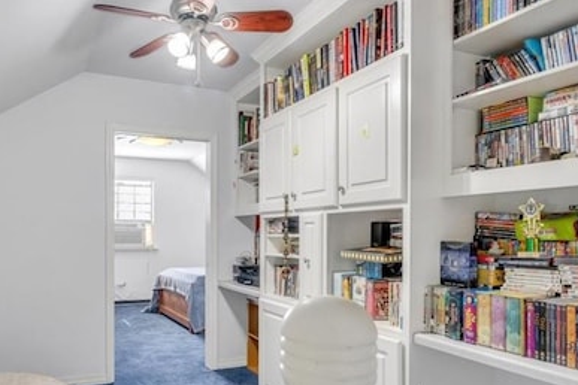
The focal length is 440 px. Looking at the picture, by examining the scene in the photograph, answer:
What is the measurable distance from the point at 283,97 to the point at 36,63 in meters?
1.49

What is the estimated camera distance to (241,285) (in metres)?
3.29

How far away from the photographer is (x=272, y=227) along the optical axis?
2.92m

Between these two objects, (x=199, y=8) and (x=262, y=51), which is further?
(x=262, y=51)

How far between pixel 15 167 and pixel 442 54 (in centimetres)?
273

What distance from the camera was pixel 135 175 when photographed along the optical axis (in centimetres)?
685

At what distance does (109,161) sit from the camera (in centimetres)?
319

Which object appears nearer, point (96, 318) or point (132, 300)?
point (96, 318)

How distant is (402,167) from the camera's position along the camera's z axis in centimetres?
192

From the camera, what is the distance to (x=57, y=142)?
120 inches

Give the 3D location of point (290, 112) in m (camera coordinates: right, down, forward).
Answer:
(-0.01, -0.46, 2.68)

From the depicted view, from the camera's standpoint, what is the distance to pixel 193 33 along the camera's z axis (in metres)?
2.07

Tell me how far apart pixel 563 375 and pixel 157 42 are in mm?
2087

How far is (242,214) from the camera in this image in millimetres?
3567

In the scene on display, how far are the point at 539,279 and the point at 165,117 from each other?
109 inches

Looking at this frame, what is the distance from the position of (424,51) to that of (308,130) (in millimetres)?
739

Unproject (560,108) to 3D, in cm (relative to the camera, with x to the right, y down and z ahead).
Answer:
(94, -29, 176)

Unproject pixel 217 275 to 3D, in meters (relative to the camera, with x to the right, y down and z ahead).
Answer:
(-0.60, 0.69, 3.52)

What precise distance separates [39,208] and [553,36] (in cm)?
303

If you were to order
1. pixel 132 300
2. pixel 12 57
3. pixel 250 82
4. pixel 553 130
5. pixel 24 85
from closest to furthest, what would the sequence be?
pixel 553 130 → pixel 12 57 → pixel 24 85 → pixel 250 82 → pixel 132 300

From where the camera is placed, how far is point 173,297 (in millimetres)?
5192

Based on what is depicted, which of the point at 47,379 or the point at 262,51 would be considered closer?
the point at 47,379

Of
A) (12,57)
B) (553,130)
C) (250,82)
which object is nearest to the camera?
(553,130)
